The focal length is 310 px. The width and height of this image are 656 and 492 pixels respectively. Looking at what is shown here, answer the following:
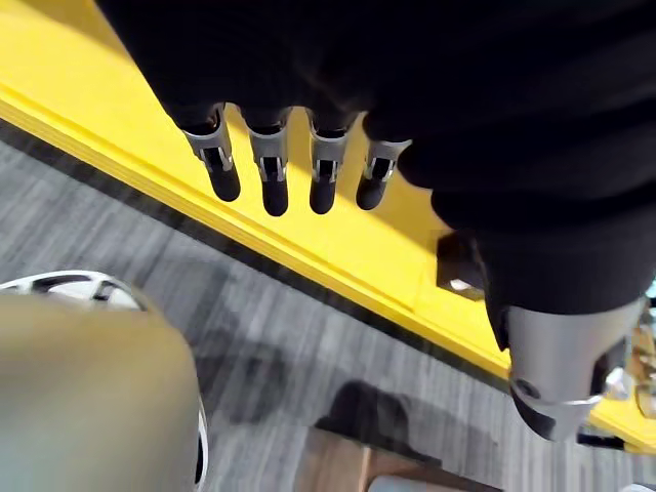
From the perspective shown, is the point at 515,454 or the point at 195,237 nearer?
the point at 195,237

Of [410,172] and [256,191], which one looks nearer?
[410,172]

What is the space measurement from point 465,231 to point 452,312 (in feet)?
1.707

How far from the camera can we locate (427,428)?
0.700m

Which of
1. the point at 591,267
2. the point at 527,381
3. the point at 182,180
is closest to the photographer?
the point at 591,267

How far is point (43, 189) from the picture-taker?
0.508 metres

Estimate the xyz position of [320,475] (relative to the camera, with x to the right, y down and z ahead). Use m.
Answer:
(-0.027, 0.383, 0.547)

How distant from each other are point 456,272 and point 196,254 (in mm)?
484

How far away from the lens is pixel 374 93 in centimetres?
6.1

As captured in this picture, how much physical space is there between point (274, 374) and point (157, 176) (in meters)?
0.391

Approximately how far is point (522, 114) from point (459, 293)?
0.565 m

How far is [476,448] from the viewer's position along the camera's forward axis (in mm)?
746

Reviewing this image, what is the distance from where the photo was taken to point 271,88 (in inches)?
3.02

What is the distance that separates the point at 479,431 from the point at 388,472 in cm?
45.2

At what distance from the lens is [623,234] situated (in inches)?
2.17

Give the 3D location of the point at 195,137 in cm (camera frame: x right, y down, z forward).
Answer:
(-5.3, -4.5, 11.8)

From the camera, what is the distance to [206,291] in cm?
57.8

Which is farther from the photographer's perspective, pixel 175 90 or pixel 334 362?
pixel 334 362

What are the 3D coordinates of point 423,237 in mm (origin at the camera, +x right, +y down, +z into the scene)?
(165, -37, 580)

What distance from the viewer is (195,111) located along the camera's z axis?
0.314ft

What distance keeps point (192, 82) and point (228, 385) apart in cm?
56.3

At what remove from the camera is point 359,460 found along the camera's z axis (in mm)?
479

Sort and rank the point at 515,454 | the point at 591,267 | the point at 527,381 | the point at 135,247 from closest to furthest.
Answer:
the point at 591,267 → the point at 527,381 → the point at 135,247 → the point at 515,454
